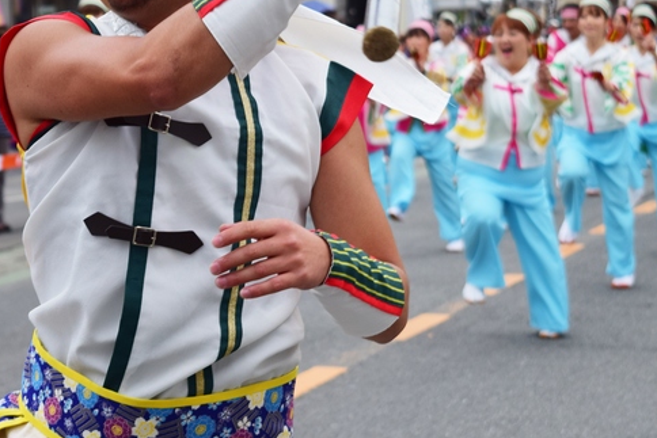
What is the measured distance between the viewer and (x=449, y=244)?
1200 cm

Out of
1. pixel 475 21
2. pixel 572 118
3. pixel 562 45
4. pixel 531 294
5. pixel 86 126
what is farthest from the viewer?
pixel 475 21

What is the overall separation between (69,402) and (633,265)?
8271 mm

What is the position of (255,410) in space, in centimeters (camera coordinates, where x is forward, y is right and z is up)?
(234, -11, -30)

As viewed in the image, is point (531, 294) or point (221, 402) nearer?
point (221, 402)

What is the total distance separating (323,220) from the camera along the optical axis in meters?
2.42

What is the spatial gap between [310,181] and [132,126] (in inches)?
12.8

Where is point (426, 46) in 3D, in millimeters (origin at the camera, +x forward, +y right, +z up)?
(14771, 985, 1725)

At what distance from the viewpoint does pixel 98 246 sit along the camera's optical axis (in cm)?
220

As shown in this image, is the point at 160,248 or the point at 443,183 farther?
the point at 443,183

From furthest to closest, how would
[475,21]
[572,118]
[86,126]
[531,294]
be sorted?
[475,21]
[572,118]
[531,294]
[86,126]

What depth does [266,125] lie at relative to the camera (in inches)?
89.1

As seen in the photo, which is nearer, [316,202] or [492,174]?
[316,202]

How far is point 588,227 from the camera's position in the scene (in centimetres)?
1352

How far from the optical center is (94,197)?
220 cm

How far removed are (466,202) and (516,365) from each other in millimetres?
1526

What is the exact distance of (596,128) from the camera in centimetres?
1133

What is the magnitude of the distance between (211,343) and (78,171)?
32 centimetres

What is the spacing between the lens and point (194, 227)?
7.23ft

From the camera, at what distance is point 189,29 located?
6.28ft

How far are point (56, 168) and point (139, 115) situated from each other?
0.18 m

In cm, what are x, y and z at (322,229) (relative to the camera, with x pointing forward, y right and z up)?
(240, -1, -2)

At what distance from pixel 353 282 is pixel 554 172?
1459cm
